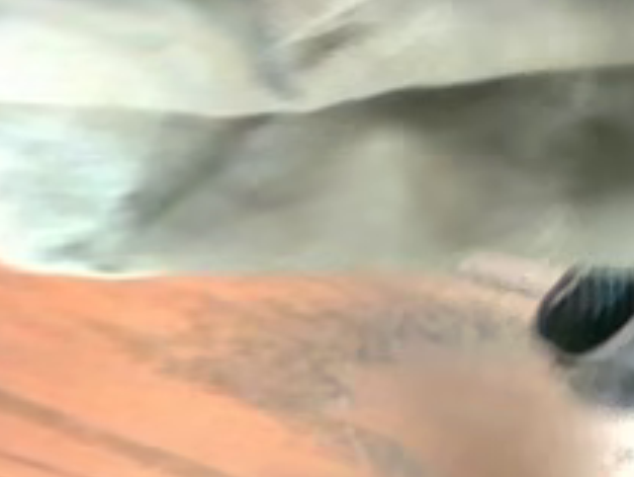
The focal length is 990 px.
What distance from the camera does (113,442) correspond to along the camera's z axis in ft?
0.851

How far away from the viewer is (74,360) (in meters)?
0.250

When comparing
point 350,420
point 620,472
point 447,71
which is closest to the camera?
point 447,71

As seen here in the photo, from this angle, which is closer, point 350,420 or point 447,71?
point 447,71

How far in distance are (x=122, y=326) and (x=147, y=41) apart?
10.5 cm

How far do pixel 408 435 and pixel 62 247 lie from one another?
0.081 meters

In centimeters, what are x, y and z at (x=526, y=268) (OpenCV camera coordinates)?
(4.1, 0.6, 18.8)

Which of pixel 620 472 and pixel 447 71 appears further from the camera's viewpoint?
pixel 620 472

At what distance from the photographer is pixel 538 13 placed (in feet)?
0.376

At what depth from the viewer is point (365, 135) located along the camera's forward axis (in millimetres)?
151

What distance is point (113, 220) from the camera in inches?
7.83

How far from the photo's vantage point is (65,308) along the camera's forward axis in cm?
24.3

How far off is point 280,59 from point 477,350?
0.087 metres

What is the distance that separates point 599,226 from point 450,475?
0.321 feet

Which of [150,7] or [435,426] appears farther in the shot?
[435,426]

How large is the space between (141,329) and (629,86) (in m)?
0.139

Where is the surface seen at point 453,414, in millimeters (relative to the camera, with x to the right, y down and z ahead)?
(30, 38, 212)

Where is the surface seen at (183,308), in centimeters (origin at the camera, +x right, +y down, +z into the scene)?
(-2.7, 1.5, 22.8)

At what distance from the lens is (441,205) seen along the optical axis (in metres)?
0.150

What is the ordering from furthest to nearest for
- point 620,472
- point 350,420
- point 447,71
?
1. point 350,420
2. point 620,472
3. point 447,71

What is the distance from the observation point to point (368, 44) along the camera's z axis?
12.8 cm

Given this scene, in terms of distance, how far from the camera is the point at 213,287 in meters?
0.221

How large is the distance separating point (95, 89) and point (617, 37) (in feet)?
0.260
